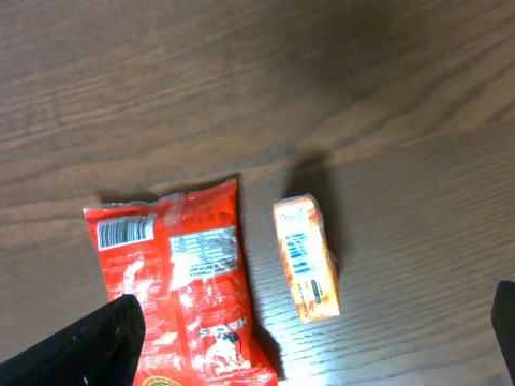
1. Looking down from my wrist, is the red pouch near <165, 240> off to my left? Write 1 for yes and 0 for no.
1
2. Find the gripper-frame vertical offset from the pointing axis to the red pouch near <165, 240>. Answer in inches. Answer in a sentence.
For the arm to point straight at the red pouch near <165, 240>, its up/down shift in the gripper's own frame is 2.2 inches down.
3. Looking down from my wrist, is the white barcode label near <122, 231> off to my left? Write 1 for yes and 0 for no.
1
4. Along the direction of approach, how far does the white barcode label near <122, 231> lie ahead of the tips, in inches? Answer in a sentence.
The axial distance from the jaws to the white barcode label near <122, 231> is 5.1 inches.
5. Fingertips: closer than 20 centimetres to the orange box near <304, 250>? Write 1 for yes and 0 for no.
1
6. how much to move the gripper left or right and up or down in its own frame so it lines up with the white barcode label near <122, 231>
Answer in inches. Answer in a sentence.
In the end effector's frame, pointing the fingers straight at the white barcode label near <122, 231> calls for a shift of 5.0 inches to the left and 2.0 inches down.
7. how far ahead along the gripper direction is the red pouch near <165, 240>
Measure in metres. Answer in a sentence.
Along the tool axis, the red pouch near <165, 240> sits beyond the tool tip by 0.125 metres.
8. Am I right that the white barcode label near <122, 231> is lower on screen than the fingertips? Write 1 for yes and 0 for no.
0.
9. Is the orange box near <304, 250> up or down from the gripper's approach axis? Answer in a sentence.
To aim directly at the orange box near <304, 250>, the end effector must shift, in its own frame, down.
